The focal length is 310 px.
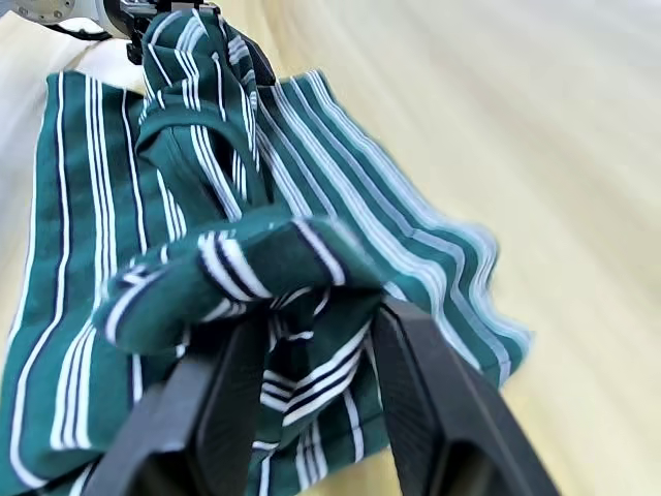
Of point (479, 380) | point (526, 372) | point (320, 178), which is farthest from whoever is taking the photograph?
point (320, 178)

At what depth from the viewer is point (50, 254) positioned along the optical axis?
7.02 inches

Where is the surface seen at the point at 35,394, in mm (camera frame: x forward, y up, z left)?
(135, -56, 129)

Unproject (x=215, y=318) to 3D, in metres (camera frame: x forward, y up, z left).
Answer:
(0.071, -0.012, 0.026)

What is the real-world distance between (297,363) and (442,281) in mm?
91

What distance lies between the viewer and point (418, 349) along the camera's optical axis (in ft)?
0.220

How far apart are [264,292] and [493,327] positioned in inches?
4.86

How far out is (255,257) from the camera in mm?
69

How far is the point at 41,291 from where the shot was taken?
0.165 m

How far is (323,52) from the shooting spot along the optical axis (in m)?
0.319

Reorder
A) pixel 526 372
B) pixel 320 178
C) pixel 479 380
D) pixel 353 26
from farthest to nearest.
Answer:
pixel 353 26, pixel 320 178, pixel 526 372, pixel 479 380

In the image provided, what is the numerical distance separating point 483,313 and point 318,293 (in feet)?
0.342

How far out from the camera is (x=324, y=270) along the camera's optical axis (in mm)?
76

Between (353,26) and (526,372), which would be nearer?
(526,372)

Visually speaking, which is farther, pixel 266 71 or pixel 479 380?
pixel 266 71

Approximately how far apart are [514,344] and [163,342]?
14.7 cm

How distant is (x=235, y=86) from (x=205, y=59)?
2.5 cm

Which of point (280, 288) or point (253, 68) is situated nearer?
point (280, 288)

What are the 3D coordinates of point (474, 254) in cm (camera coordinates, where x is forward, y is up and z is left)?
(16.8, 0.7, -7.8)

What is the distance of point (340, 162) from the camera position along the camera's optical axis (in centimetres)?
22.1

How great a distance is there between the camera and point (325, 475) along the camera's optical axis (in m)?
0.124

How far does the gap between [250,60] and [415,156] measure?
145 mm

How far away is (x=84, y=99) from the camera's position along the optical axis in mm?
244
